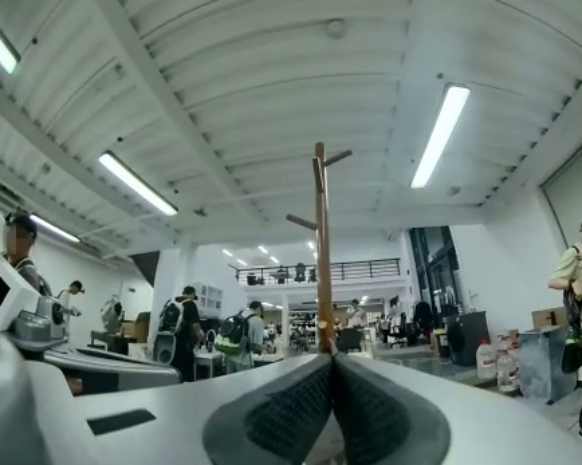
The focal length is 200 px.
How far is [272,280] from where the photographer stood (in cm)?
741.1

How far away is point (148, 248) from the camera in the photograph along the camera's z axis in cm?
500.2

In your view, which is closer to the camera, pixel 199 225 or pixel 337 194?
pixel 337 194

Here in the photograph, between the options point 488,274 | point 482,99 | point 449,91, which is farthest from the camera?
point 488,274

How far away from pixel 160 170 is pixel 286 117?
6.913 ft

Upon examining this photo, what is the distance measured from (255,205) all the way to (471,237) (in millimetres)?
4731

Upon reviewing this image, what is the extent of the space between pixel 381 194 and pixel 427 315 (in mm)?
5759

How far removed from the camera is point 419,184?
2.250 metres

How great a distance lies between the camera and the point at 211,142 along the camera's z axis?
99.12 inches

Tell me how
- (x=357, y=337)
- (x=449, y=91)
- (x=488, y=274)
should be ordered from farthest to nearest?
(x=357, y=337), (x=488, y=274), (x=449, y=91)

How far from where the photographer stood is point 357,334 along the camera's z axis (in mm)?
4485

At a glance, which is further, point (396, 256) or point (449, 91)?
point (396, 256)

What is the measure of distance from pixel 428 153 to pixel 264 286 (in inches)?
259.20

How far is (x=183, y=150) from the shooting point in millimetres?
2626

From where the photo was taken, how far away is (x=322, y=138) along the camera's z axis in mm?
2377

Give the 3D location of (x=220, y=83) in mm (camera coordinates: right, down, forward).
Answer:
(-738, -1464, 1831)

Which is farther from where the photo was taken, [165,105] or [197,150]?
[197,150]

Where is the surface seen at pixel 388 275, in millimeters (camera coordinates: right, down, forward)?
(3662, 1605, 7023)

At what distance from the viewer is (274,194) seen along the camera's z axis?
11.346ft

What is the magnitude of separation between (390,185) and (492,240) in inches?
98.63

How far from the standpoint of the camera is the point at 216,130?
7.716 ft

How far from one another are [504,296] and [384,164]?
345.3 centimetres

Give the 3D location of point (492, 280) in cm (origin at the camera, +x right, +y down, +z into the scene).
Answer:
(402.8, 89.0, 280.9)
